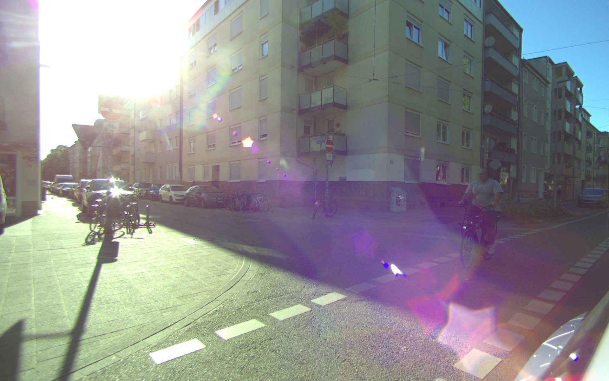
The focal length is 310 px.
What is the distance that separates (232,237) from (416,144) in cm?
1424

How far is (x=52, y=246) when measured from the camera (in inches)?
283

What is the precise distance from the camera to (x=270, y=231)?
9888 millimetres

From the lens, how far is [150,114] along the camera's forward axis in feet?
130

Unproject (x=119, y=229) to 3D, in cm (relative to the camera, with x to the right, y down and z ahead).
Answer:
(-559, 127, 975)

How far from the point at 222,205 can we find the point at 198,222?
29.8 feet

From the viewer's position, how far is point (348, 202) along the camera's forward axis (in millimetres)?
19615

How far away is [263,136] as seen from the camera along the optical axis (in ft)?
77.0

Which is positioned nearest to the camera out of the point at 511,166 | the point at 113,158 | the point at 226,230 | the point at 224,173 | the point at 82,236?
the point at 82,236

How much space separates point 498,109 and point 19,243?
119ft

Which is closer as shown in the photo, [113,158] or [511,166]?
[511,166]

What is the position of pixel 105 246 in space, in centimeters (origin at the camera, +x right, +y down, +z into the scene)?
(-450, 132, 728)

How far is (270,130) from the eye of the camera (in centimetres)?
2091

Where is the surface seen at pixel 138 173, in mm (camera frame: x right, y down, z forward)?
(-24387, -1889, 47355)

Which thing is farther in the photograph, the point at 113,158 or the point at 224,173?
the point at 113,158

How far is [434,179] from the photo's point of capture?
20.8 metres

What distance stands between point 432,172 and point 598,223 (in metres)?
8.46

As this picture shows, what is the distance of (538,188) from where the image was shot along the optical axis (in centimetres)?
3661

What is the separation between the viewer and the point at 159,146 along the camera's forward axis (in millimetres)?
39450

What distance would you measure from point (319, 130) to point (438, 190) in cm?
892

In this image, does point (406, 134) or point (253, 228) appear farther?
point (406, 134)

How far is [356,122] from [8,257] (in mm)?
16676

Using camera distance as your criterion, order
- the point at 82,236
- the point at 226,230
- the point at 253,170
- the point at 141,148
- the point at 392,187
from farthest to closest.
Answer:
the point at 141,148
the point at 253,170
the point at 392,187
the point at 226,230
the point at 82,236
